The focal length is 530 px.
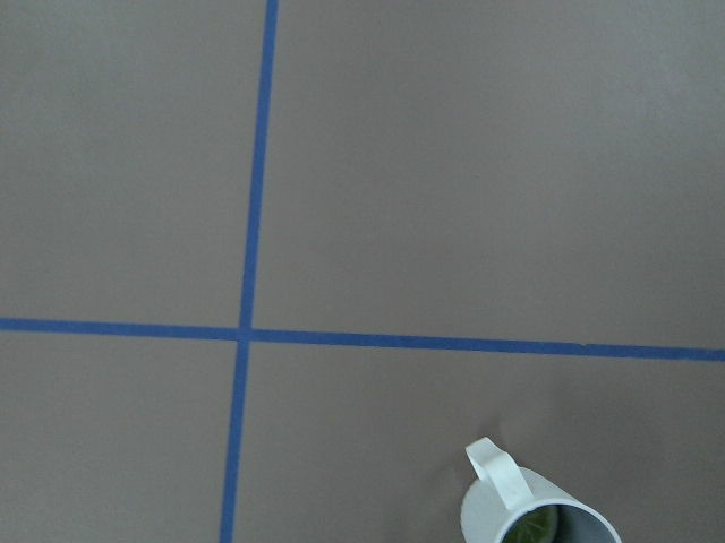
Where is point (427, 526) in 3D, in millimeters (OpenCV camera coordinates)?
(49, 193, 402)

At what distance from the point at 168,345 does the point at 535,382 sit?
0.951 feet

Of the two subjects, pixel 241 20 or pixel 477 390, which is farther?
pixel 241 20

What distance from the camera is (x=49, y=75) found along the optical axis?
17.15 inches

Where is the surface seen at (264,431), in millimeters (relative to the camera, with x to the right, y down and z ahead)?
(-76, 122, 407)

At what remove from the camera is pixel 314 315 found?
0.42 m

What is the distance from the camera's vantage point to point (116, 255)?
0.42 m

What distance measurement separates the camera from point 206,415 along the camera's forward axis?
1.337 ft

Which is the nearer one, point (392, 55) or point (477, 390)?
point (477, 390)

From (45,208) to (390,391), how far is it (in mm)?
312

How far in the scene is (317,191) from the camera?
0.43m

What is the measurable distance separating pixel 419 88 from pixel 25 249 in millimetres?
345

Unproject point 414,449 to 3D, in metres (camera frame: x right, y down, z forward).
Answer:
(0.039, 0.136, 0.408)

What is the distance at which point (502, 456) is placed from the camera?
0.34 m

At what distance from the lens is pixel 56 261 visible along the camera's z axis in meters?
0.42

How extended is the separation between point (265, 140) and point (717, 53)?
0.40 meters

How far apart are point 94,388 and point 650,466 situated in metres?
0.44

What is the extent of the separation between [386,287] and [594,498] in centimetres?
22.9

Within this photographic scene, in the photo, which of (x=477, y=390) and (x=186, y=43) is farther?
(x=186, y=43)

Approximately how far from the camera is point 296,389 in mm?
411

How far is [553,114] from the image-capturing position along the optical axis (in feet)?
1.45
